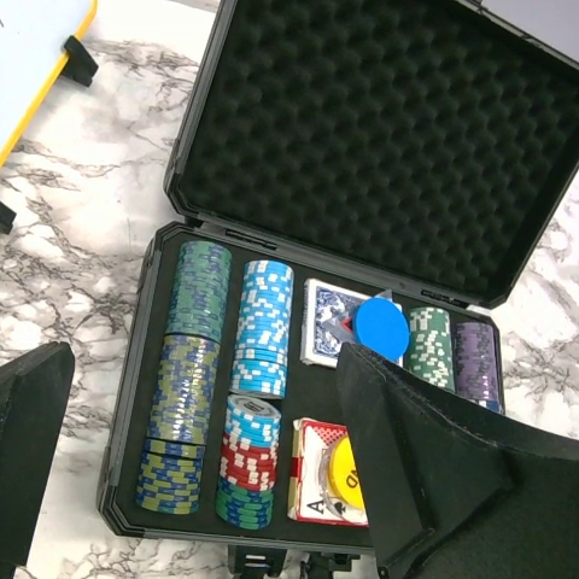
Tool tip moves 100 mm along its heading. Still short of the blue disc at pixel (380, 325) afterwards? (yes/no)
Yes.
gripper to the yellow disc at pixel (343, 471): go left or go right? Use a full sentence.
From the hand's current position, the yellow disc at pixel (343, 471) is to the right.
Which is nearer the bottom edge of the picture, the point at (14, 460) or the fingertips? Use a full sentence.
The point at (14, 460) is closer to the bottom edge than the fingertips.
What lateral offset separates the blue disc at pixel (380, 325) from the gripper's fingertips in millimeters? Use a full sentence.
Measured left/right from the fingertips, the blue disc at pixel (380, 325) sits 126 mm to the right.
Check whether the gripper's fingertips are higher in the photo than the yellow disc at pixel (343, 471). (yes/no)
Yes.
